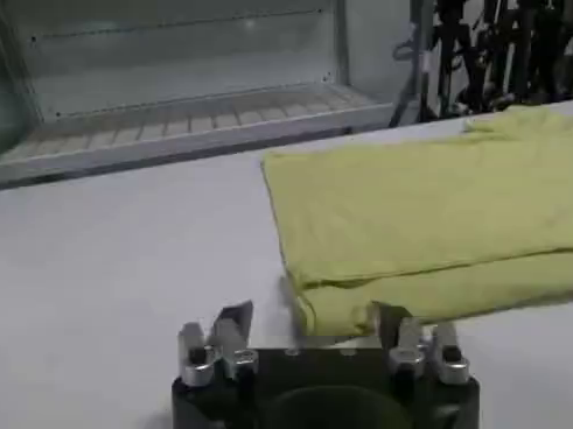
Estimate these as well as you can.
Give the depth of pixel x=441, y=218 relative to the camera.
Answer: 325 mm
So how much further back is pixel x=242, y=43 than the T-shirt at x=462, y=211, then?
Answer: 800 mm
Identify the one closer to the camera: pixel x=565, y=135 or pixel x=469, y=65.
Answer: pixel x=565, y=135
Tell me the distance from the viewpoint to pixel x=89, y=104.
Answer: 1102 mm
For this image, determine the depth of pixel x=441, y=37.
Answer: 1035 mm
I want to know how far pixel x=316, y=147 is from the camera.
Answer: 516 mm
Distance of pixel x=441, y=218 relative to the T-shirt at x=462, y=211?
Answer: 23 mm
